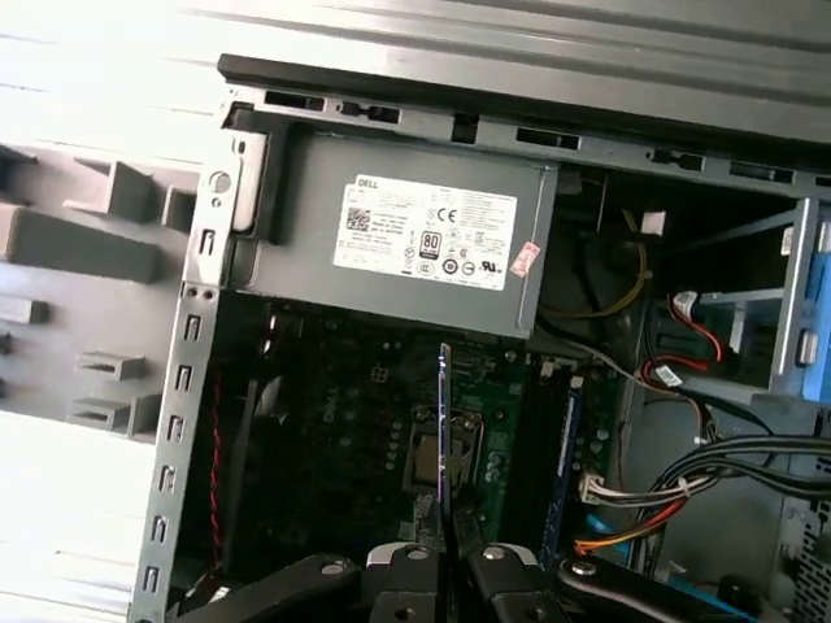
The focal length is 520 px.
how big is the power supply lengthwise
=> 12.4 cm
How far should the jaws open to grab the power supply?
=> 7.8 cm
